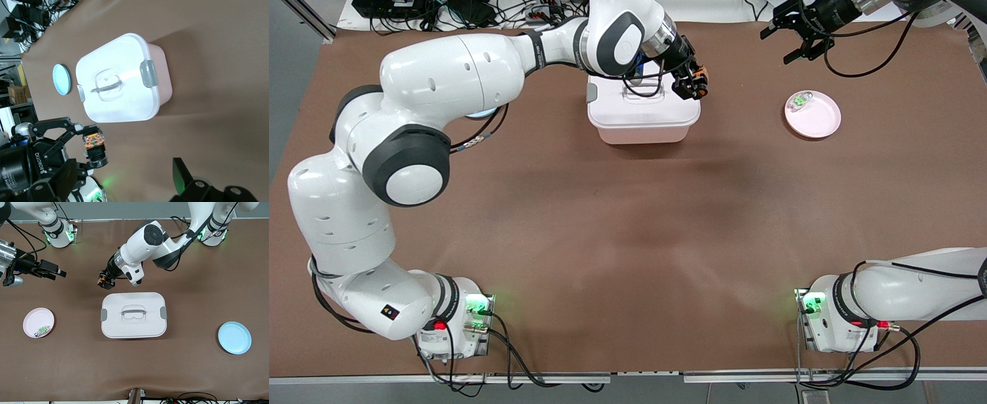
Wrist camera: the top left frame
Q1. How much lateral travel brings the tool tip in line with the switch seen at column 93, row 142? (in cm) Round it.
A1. Left by 6 centimeters

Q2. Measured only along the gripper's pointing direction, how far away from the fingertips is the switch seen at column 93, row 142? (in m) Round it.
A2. About 0.13 meters

